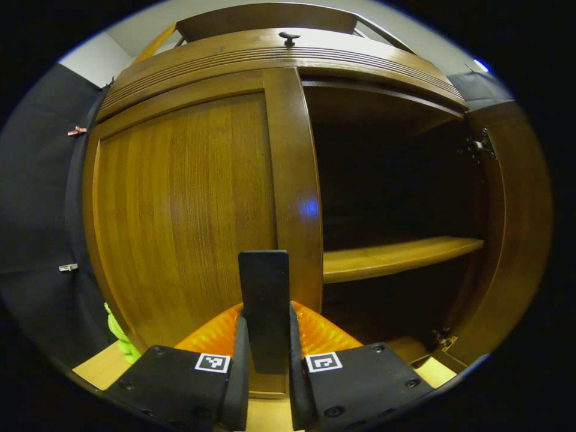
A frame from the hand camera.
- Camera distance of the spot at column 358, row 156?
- Seen from the camera, the spot at column 358, row 156 lies at a depth of 47.6 centimeters.
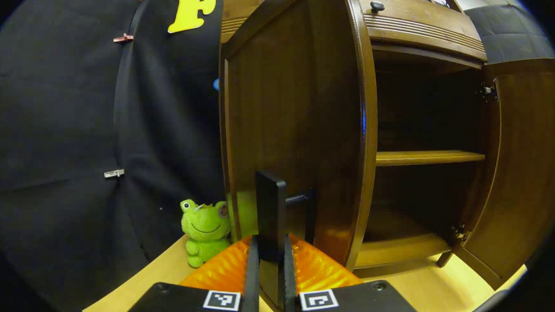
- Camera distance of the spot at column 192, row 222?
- Seen from the camera, the spot at column 192, row 222 lies at a depth of 46.7 centimeters.
